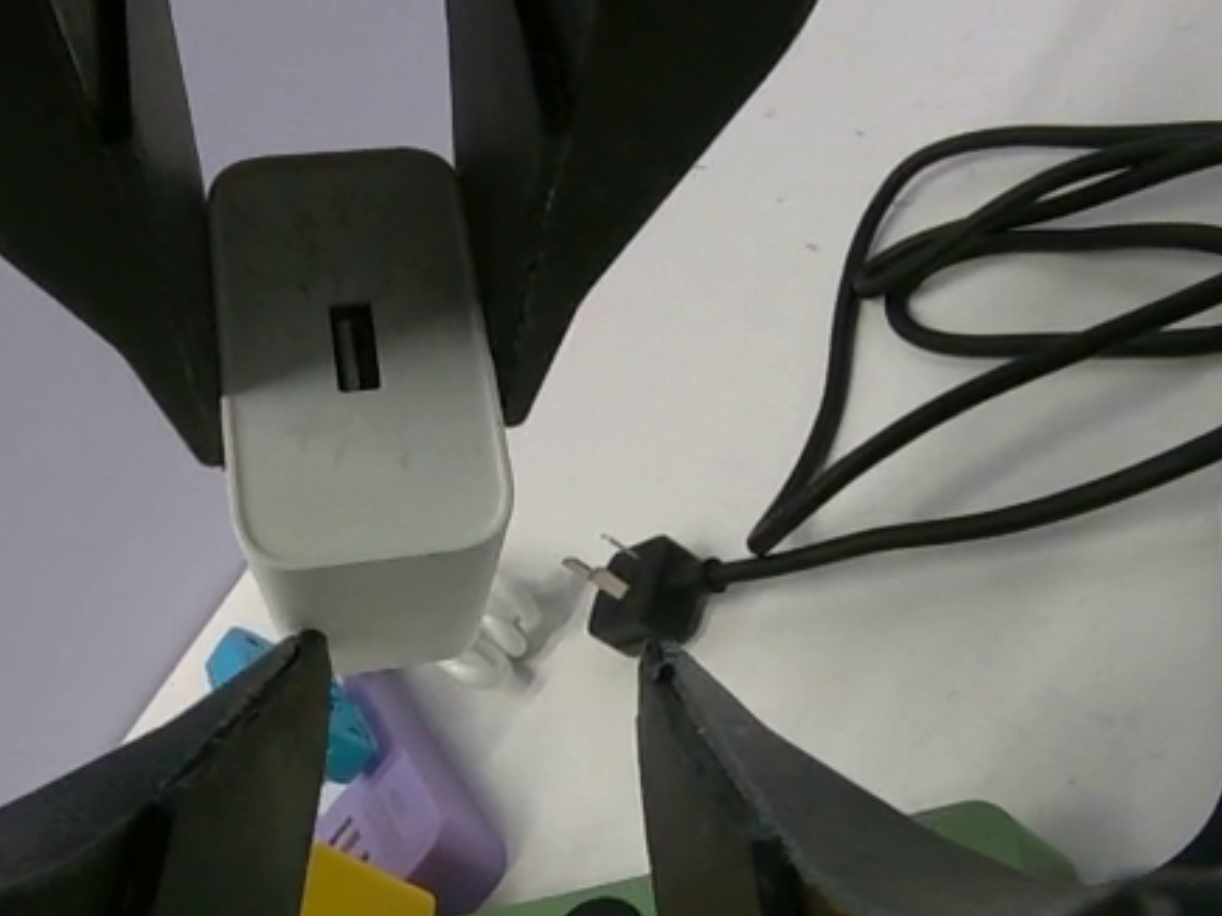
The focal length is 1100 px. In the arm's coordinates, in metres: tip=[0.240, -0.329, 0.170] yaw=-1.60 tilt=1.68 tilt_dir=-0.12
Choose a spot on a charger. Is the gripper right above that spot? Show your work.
Charger: pixel (366, 434)
Spot straight below the gripper: (483, 663)
Offset right in the image ≈ 0.018 m, ignoring height (the point only appears left of the landing spot because of the viewpoint)
Offset up in the image ≈ -0.001 m
Image right, in the arm's axes = (cos(yaw), sin(yaw)) = (cos(-1.60), sin(-1.60)) = (-0.029, -1.000)
Image up, in the arm's axes = (-sin(yaw), cos(yaw)) = (1.000, -0.029)
Move = offset right * image right + offset up * image up = 0.018 * (-0.029, -1.000) + (-0.001) * (1.000, -0.029) = (-0.002, -0.018) m
Goal = tip + move = (0.240, -0.329) + (-0.002, -0.018) = (0.238, -0.347) m
Length of the move = sqrt((-0.002)^2 + (-0.018)^2) = 0.018 m
Lined up (within 0.02 m)? 0.018 < 0.02, so yes
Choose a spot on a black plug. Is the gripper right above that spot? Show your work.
Black plug: pixel (653, 588)
Spot straight below the gripper: (483, 663)
Offset right in the image ≈ -0.057 m, ignoring height (the point only appears right of the landing spot because of the viewpoint)
Offset up in the image ≈ 0.150 m
Image right, in the arm's axes = (cos(yaw), sin(yaw)) = (cos(-1.60), sin(-1.60)) = (-0.029, -1.000)
Image up, in the arm's axes = (-sin(yaw), cos(yaw)) = (1.000, -0.029)
Move = offset right * image right + offset up * image up = -0.057 * (-0.029, -1.000) + 0.150 * (1.000, -0.029) = (0.152, 0.053) m
Goal = tip + move = (0.240, -0.329) + (0.152, 0.053) = (0.392, -0.276) m
Length of the move = sqrt(0.152^2 + 0.053^2) = 0.161 m
Lined up (within 0.02 m)? 0.161 >= 0.02, so no
